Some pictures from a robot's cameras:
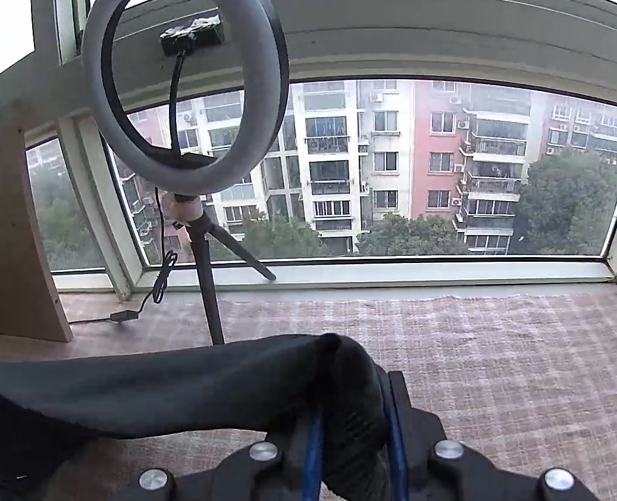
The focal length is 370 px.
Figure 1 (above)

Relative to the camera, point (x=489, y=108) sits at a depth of 16.7 inches.
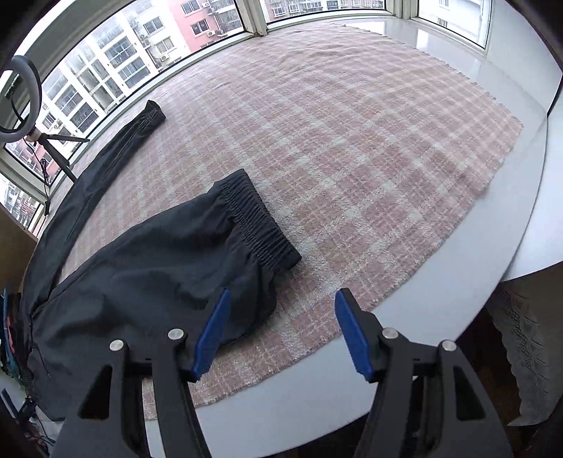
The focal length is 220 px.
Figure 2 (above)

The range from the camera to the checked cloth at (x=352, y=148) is 8.0 inches.
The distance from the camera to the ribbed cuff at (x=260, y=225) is 6.9 inches.
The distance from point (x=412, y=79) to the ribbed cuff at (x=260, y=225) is 13.8 inches.
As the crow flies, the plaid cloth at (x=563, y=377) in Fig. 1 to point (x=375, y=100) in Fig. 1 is 17.0 inches.
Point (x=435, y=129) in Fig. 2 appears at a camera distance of 7.7 inches.
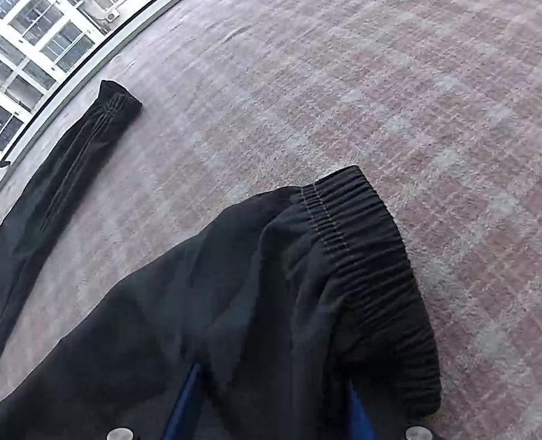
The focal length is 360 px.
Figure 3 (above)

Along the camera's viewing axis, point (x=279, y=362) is 4.2 inches out.
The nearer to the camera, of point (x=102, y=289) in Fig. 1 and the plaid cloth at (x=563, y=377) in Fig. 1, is the plaid cloth at (x=563, y=377) in Fig. 1.
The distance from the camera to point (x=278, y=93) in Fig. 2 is 10.5 inches.
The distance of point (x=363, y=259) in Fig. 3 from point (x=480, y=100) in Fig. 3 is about 5.6 inches.
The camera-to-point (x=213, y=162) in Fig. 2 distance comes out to 9.4 inches.
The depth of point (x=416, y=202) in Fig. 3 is 6.3 inches.
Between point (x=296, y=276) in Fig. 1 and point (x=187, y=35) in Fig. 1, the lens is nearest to point (x=187, y=35) in Fig. 1.
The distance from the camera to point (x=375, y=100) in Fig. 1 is 17.6 inches.
